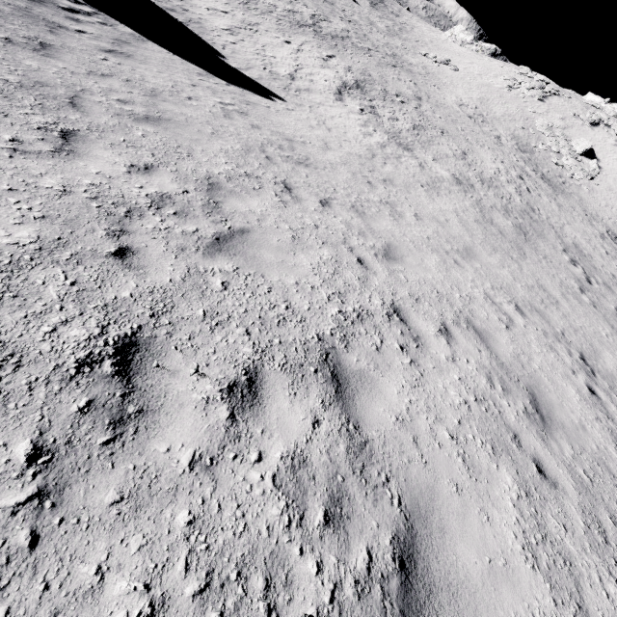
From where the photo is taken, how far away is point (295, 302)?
13.9ft

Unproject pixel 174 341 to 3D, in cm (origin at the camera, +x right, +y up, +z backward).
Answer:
(-128, -32, -295)

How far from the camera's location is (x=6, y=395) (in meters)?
2.02

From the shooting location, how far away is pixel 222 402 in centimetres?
275

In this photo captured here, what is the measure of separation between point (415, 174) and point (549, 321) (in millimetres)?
8226

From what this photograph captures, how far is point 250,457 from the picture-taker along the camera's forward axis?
252cm

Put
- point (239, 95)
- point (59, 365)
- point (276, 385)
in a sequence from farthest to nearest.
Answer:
point (239, 95), point (276, 385), point (59, 365)

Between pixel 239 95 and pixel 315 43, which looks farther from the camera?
pixel 315 43

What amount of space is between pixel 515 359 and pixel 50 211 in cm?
785

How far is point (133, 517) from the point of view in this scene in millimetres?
1911

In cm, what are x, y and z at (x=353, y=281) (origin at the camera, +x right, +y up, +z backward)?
(79, 48, -542)

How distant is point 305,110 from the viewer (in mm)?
14086

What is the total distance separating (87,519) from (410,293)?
563 cm

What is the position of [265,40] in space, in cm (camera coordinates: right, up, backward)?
(-260, 1625, -1867)

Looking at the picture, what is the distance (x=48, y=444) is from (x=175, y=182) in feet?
14.5

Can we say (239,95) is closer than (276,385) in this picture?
No

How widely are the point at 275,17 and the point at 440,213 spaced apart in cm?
2111

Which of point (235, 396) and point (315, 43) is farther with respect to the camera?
point (315, 43)

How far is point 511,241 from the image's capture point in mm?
12633

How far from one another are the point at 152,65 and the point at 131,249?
366 inches

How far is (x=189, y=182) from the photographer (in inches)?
211

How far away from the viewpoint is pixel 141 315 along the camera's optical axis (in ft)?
9.74

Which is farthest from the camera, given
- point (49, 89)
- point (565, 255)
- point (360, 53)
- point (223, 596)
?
point (360, 53)
